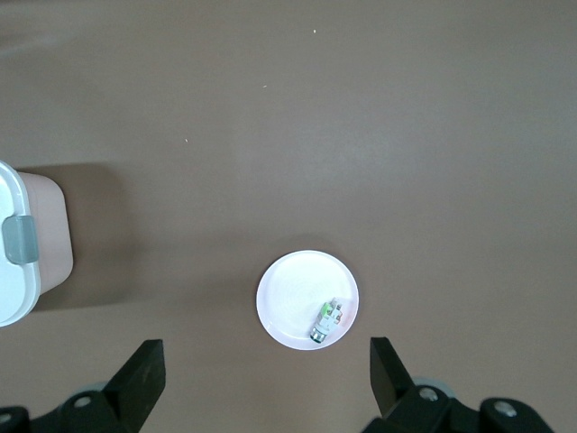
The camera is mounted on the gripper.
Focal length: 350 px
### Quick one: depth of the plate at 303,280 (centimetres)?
63.5

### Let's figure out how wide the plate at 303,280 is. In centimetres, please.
18.5

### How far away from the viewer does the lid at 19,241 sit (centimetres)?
46.5

